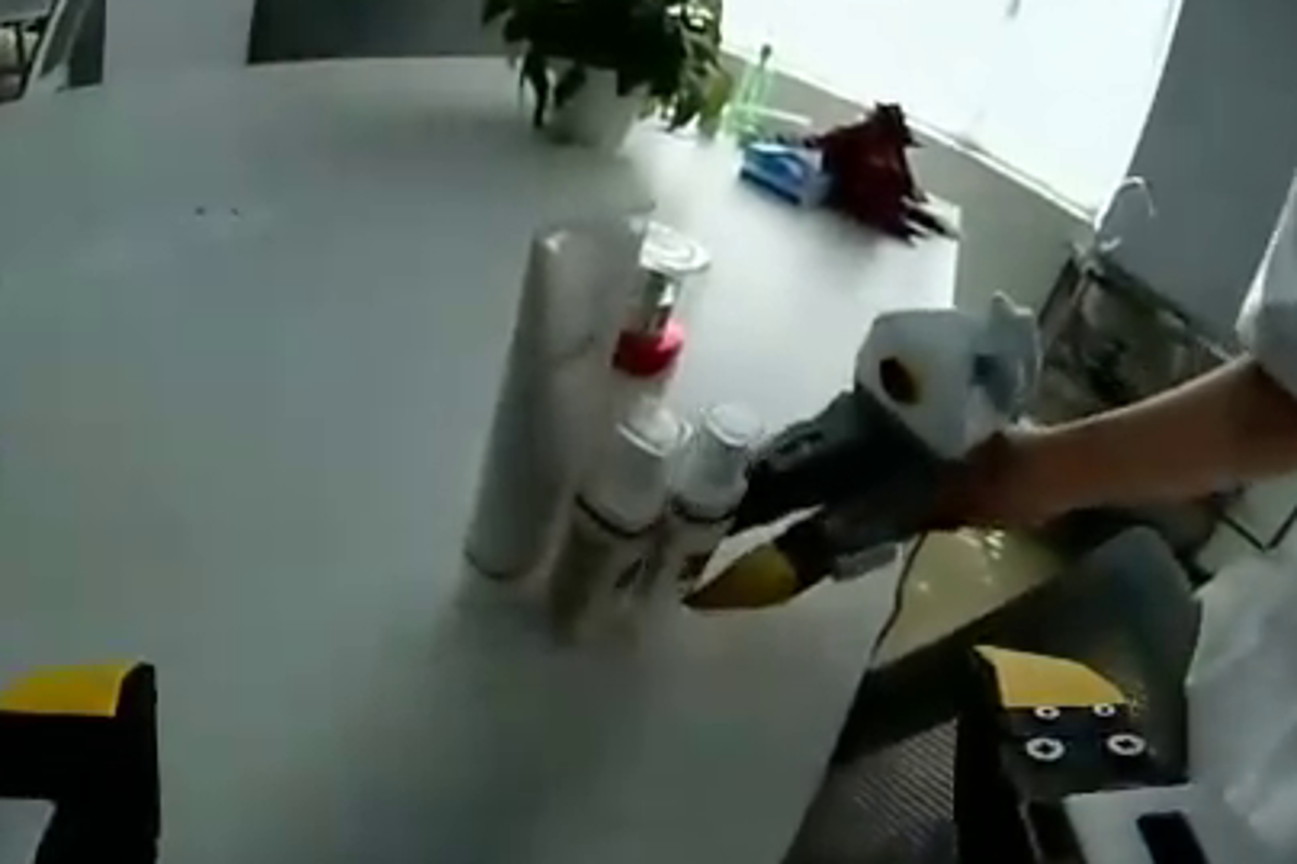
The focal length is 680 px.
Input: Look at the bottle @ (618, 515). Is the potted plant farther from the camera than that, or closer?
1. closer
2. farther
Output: 2
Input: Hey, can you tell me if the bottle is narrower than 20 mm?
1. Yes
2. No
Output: 2
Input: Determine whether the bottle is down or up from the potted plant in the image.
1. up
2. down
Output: 2
